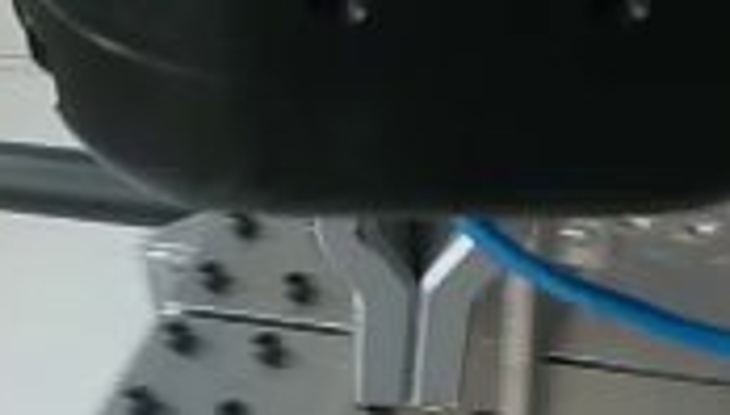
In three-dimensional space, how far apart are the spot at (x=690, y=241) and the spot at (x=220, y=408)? Around 0.164 meters.
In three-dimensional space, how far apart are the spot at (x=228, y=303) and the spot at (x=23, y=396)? Around 1.088 meters.
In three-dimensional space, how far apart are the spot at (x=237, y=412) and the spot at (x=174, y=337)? Around 0.041 meters.
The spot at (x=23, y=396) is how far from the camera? Around 1.426 meters.
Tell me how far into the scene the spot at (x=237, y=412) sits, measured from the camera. Around 0.365 meters.
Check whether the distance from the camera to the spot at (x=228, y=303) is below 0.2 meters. No.
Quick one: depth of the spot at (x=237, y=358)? Around 0.390 meters.
